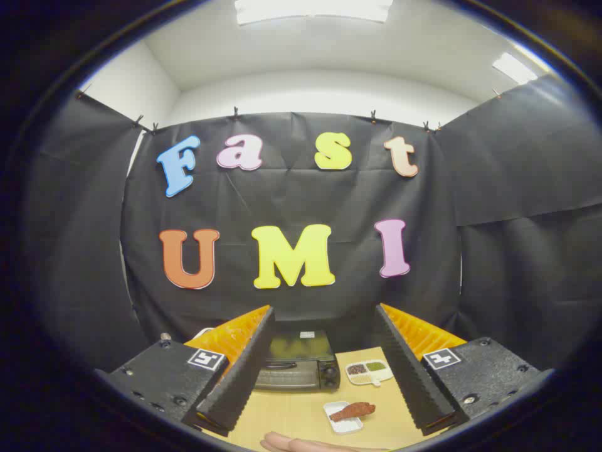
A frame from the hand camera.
the spot at pixel x=259, y=170 depth from viewpoint = 36 inches
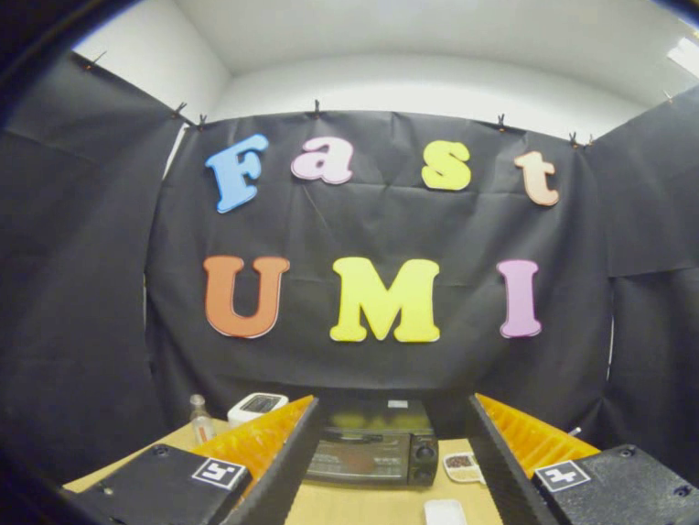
the spot at pixel x=511, y=288 depth from viewpoint = 32 inches
